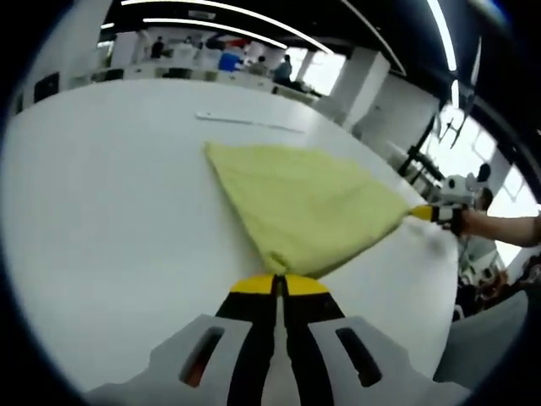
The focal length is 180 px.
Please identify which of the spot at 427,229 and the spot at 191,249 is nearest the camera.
The spot at 191,249
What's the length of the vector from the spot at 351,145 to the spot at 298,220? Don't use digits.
Fifty-five centimetres
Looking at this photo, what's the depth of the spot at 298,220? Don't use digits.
Seventeen centimetres
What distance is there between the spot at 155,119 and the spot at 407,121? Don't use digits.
Four hundred seventy-five centimetres
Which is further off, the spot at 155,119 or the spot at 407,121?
The spot at 407,121
